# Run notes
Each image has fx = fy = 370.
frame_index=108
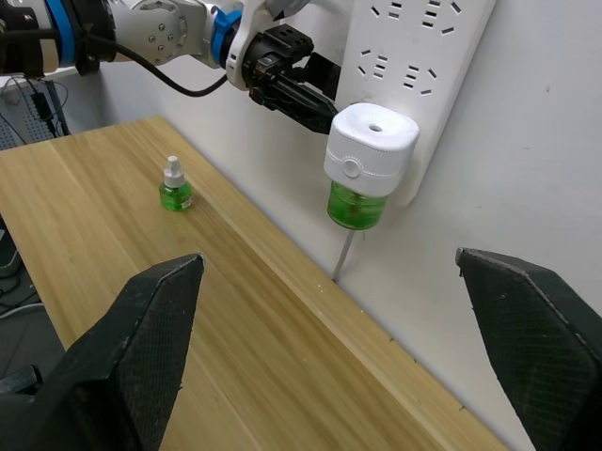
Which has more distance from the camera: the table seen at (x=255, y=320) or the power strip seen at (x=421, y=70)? It's the table.
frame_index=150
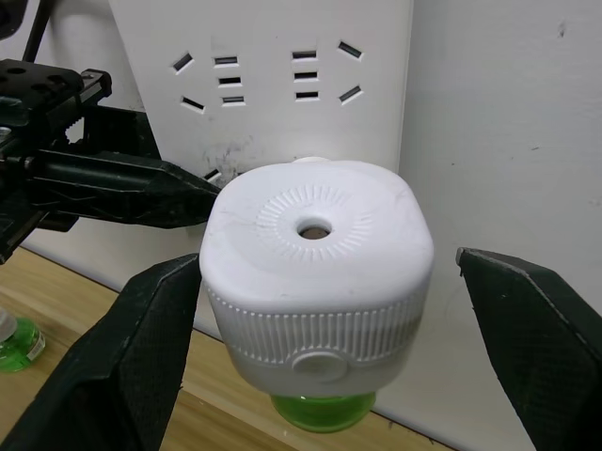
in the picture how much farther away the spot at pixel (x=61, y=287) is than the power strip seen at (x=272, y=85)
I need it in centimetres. The spot at pixel (x=61, y=287) is 30.0 cm farther back.
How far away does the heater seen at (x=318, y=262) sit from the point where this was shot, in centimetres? That's 8.3 cm.
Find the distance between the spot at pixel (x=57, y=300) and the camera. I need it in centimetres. 40.0 cm from the camera.
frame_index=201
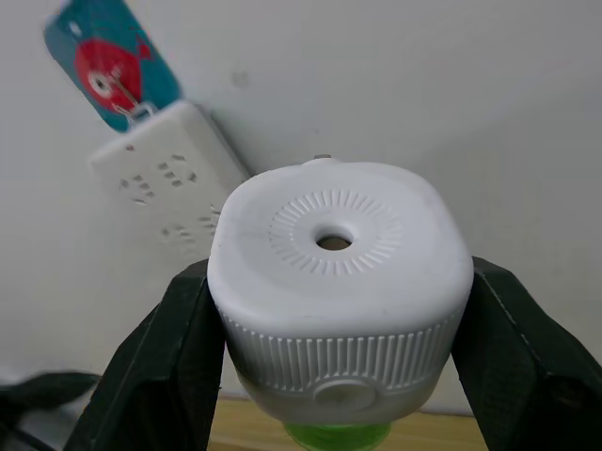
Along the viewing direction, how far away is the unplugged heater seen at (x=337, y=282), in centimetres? Maybe 7.1 cm.
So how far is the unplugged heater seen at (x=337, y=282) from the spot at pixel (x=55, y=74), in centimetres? About 27.0 cm apart.
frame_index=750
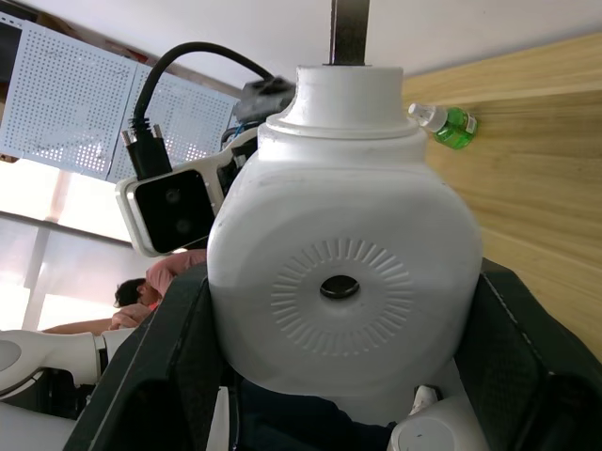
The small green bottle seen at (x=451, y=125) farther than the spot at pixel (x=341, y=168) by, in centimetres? About 34.6 cm.
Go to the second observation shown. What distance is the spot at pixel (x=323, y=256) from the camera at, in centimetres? The camera is 8.4 cm from the spot at pixel (x=323, y=256).
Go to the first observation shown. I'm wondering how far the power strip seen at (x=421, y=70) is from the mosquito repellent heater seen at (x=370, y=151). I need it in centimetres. Just about 7.1 cm.
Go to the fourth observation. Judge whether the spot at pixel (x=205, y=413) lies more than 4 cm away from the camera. yes
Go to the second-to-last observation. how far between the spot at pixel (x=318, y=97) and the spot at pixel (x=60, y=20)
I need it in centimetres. roughly 16.5 cm
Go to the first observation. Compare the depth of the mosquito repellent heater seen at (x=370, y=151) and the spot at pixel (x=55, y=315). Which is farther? The spot at pixel (x=55, y=315) is more distant.
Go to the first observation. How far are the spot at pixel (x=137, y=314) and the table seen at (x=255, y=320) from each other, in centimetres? Roughly 35.9 cm in a straight line.
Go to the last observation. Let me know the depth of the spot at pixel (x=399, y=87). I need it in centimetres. Maybe 7.3 cm.
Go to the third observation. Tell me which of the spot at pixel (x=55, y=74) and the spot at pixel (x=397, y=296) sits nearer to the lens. The nearer one is the spot at pixel (x=397, y=296).
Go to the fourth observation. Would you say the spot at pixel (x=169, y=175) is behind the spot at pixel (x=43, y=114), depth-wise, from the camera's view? no
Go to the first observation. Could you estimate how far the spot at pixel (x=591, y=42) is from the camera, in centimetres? Approximately 21.6 cm.
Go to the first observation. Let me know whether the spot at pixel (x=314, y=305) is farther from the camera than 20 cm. yes
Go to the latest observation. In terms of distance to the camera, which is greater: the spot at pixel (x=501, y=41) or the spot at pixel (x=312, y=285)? The spot at pixel (x=501, y=41) is further.
